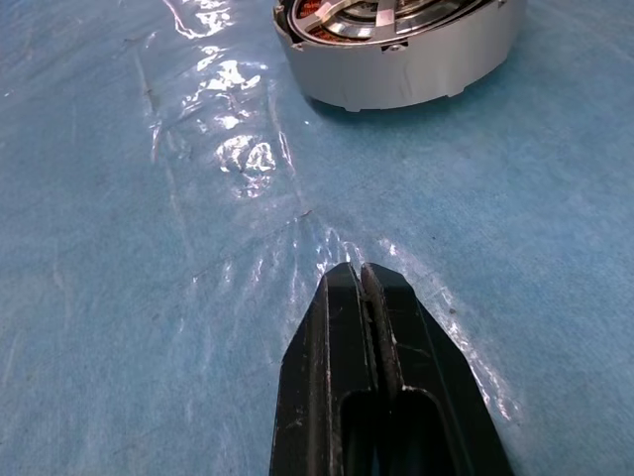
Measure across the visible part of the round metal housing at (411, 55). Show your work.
Actual size ≈ 7.9 cm
Edge pixels: (286, 55), (506, 55)
Size in the image = 506 - 286 = 220 px
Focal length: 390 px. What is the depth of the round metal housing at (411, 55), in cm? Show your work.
Depth = focal length · actual size / size in the image = 390 · 7.9 / 220 = 14.0 cm
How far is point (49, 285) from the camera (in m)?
0.15
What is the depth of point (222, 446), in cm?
9.9
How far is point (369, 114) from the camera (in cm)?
15.1
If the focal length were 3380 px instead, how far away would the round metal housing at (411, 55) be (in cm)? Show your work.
Depth = focal length · actual size / size in the image = 3380 · 7.9 / 220 = 121.4 cm
